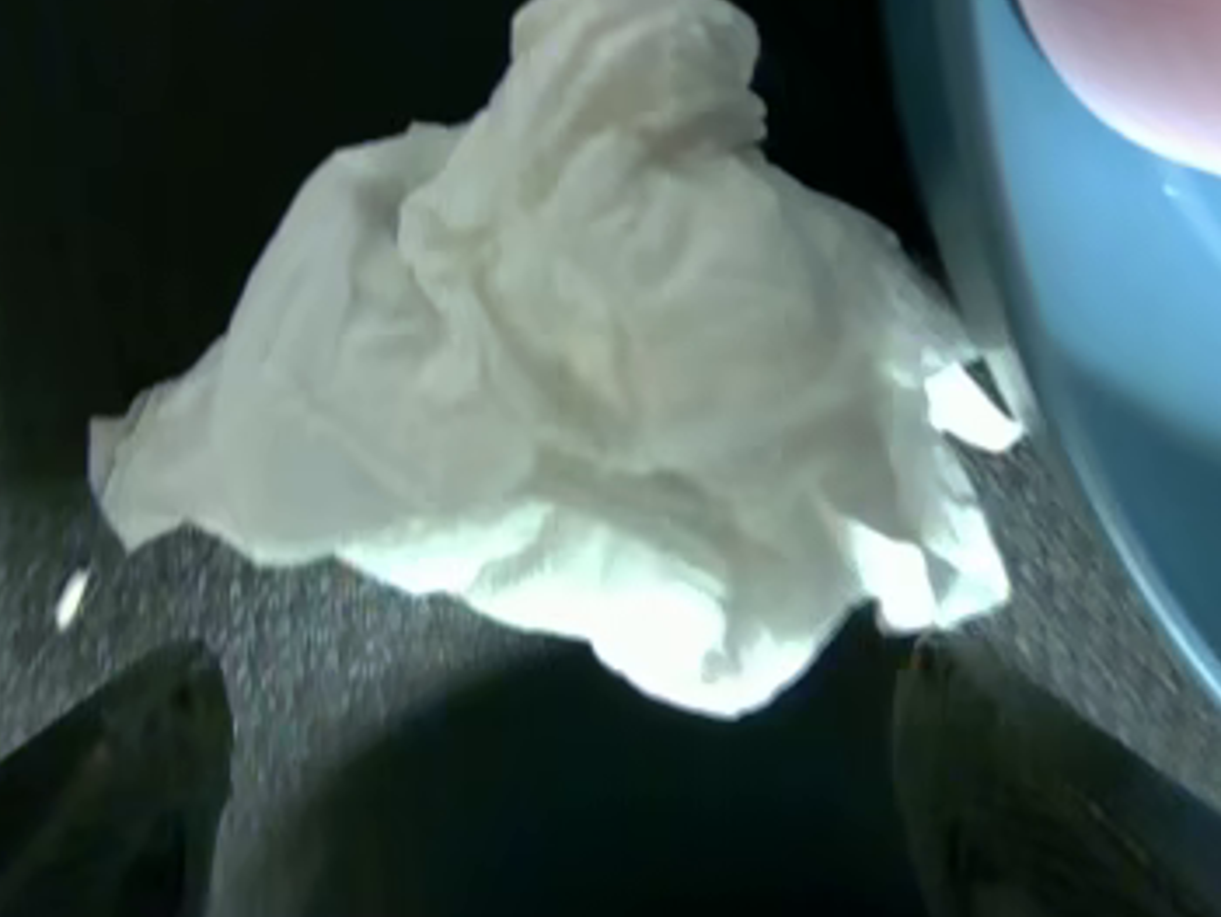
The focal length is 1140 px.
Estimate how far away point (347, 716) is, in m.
0.124
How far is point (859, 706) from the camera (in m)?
0.133
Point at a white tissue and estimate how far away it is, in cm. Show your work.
Pixel: (552, 399)
Edges: (346, 150), (734, 713)
Apparent size = √((734 − 346)² + (713 − 150)²) = 684 px
Actual size ≈ 6.5 cm
Distance = focal length × actual size ÷ apparent size = 1140 × 6.5 ÷ 684 = 10.8 cm
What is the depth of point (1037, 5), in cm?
11.2
